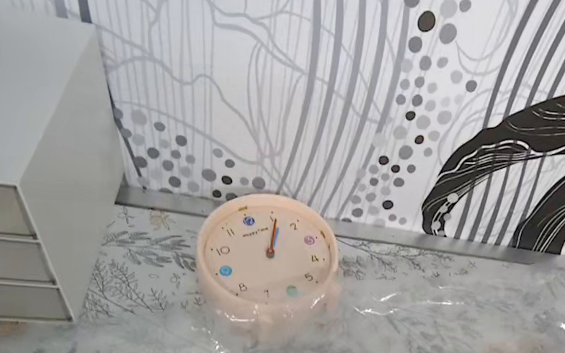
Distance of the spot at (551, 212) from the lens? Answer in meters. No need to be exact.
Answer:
~0.51 m
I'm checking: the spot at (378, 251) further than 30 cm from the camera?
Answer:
Yes
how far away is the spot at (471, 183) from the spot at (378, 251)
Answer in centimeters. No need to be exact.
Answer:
~12 cm
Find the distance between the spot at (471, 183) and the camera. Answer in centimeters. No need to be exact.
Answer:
~50 cm
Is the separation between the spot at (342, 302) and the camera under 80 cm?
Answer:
Yes
